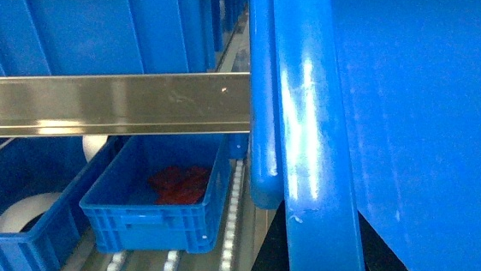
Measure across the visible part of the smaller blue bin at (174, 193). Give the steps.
Actual size ≈ 35.0 cm
Opposite edges: (87, 193), (226, 193)
Size in pixels = 226 - 87 = 139 px
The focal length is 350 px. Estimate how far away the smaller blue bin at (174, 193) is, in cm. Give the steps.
Distance = focal length × actual size / size in pixels = 350 × 35.0 / 139 = 88.1 cm
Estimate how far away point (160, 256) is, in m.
0.921
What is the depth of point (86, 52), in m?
0.473
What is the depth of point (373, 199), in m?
0.230
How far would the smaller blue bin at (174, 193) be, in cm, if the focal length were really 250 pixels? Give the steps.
Distance = focal length × actual size / size in pixels = 250 × 35.0 / 139 = 62.9 cm
